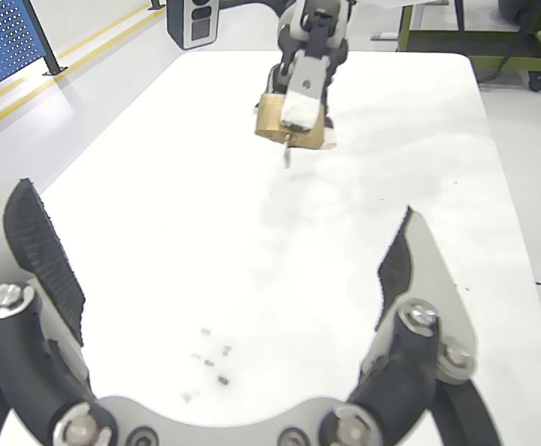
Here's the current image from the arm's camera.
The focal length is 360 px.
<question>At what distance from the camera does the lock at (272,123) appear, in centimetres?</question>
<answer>22.5 centimetres</answer>
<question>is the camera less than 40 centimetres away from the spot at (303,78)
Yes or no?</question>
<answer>Yes</answer>
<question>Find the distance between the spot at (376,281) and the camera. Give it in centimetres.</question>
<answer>36.1 centimetres</answer>
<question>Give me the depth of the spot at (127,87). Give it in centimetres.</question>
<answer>213.2 centimetres</answer>
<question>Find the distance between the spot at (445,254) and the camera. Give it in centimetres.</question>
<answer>37.9 centimetres</answer>
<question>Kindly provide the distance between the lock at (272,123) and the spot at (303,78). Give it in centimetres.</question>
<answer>3.4 centimetres</answer>
